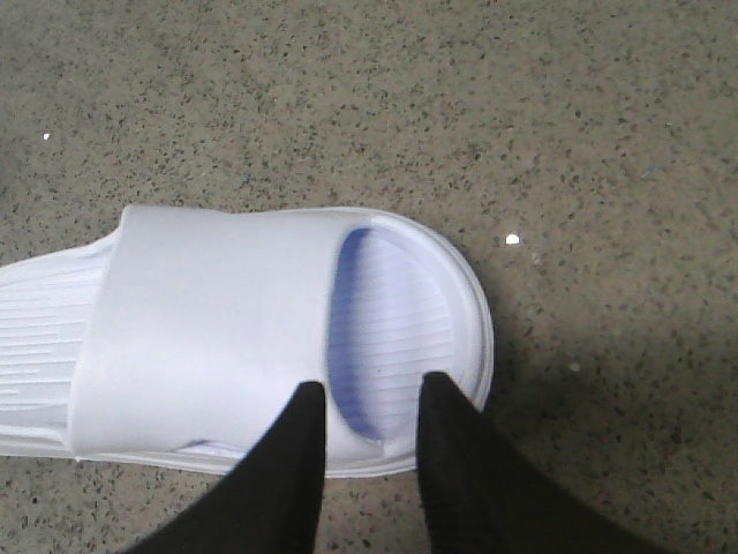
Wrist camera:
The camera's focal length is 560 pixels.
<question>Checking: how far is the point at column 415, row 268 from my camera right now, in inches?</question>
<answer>~7.7 in</answer>
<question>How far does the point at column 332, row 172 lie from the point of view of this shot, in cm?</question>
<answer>~25.1 cm</answer>
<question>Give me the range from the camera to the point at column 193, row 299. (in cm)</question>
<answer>~18.0 cm</answer>
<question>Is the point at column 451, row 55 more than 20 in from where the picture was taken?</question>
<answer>No</answer>
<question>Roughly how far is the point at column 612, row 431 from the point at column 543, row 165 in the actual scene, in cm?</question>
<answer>~10.1 cm</answer>
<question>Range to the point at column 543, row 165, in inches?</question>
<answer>~8.7 in</answer>
